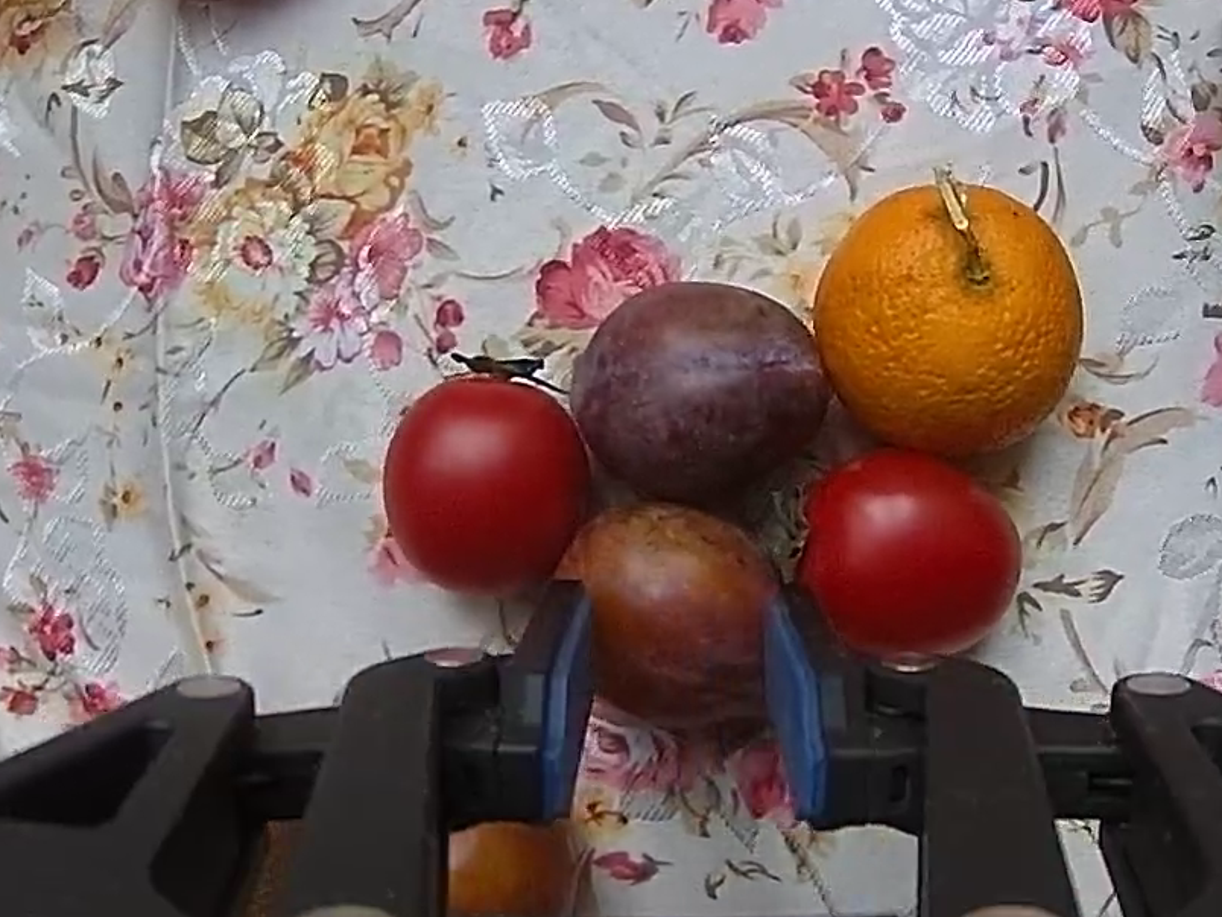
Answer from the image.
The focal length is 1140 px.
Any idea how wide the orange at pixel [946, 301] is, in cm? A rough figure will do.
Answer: 4cm
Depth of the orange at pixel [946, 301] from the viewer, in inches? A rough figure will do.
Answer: 6in
